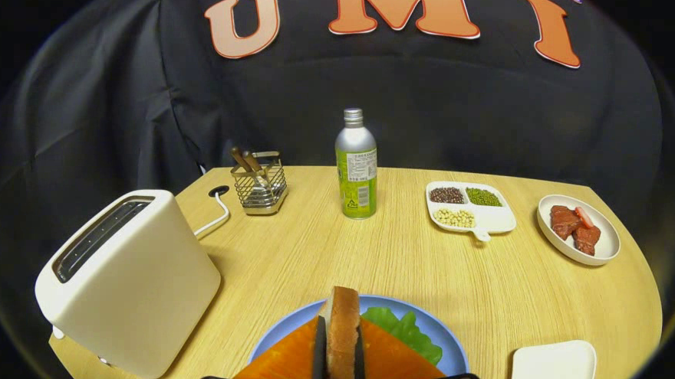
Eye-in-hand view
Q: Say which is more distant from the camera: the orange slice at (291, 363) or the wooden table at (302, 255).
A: The wooden table is the more distant one.
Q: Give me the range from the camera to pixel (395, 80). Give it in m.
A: 0.559m, roughly.
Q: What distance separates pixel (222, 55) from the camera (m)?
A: Its depth is about 0.655m.
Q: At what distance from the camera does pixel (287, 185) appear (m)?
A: Maybe 0.576m.
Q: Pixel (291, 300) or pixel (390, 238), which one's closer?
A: Pixel (291, 300) is nearer.
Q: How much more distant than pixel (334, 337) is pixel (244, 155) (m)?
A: Roughly 0.248m farther from the camera.
